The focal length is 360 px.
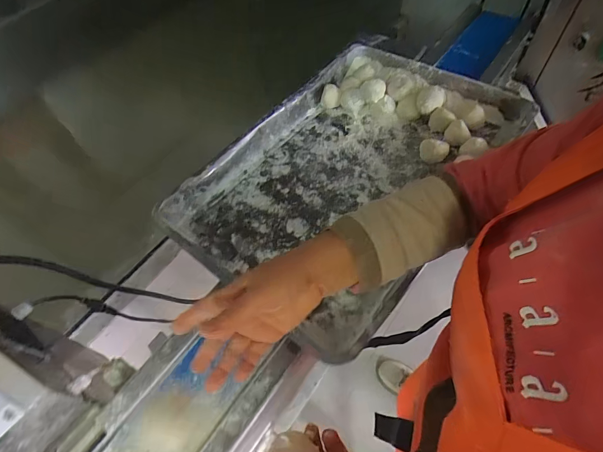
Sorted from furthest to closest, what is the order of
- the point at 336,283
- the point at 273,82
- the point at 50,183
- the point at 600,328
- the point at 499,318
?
the point at 50,183, the point at 273,82, the point at 336,283, the point at 499,318, the point at 600,328

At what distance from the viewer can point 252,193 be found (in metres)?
0.652

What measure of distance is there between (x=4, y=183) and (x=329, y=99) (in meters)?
1.355

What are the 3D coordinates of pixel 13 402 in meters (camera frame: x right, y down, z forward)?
(-0.324, 0.199, 0.405)

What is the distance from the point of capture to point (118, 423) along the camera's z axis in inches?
18.00

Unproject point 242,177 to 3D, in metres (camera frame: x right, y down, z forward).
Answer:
(-0.112, -0.092, 0.679)

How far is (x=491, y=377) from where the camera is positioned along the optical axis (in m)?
0.232

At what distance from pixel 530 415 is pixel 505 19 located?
1000 millimetres

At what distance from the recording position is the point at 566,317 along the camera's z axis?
0.711 ft

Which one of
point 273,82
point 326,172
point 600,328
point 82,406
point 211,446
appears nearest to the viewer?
point 600,328

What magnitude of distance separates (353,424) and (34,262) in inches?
39.79

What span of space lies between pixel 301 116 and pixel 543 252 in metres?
0.597

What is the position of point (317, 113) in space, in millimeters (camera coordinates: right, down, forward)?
(33, -241, 767)

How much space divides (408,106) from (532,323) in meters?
0.573

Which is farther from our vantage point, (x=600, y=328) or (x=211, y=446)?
(x=211, y=446)

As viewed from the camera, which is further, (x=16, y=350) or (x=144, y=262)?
(x=144, y=262)

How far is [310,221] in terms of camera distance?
23.89 inches

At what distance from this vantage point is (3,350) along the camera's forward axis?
41.4 cm

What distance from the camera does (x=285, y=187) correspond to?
0.657m

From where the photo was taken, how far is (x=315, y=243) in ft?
1.104

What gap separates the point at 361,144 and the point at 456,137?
6.82 inches

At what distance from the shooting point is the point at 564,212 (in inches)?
9.42

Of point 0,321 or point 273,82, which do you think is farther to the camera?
point 273,82
